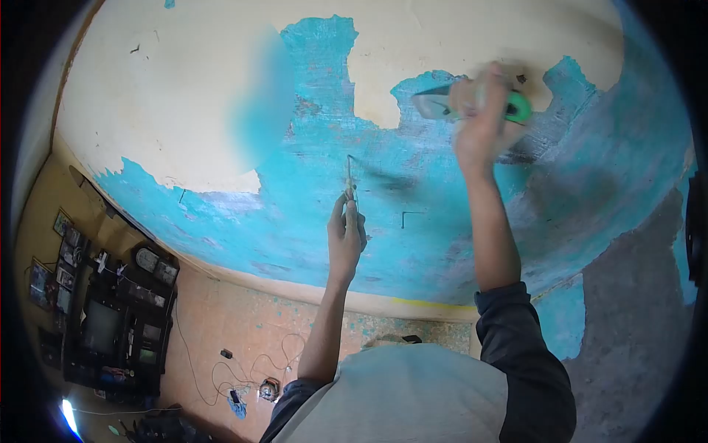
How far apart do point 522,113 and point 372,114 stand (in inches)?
9.25

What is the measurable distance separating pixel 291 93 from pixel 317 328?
1.311 feet

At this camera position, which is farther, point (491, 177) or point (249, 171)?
point (249, 171)

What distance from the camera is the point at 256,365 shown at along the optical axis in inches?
68.26

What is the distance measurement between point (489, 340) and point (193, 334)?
2735 millimetres

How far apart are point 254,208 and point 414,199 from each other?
0.489 meters

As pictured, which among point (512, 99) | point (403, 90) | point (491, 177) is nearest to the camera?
point (512, 99)

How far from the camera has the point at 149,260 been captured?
1789 millimetres

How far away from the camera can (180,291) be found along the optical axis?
7.002 feet

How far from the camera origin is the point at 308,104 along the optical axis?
0.320 metres

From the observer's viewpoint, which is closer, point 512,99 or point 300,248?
point 512,99

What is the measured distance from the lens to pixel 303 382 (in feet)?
1.115

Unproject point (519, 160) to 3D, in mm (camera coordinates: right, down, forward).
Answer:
(294, -125, 324)

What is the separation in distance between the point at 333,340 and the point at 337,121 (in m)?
0.388

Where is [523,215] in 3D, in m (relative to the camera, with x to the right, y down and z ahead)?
(0.405, -0.032, 0.448)

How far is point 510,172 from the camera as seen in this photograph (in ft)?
1.186

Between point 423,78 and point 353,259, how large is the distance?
0.300m

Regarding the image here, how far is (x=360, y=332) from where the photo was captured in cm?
194.9

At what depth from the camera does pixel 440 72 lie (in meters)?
0.238

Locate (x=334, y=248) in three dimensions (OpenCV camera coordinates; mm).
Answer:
(-40, 32, 379)

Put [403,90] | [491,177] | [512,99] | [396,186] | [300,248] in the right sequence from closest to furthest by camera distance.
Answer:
[512,99] → [491,177] → [403,90] → [396,186] → [300,248]

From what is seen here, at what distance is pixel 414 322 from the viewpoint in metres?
1.965

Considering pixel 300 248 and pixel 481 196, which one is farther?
pixel 300 248
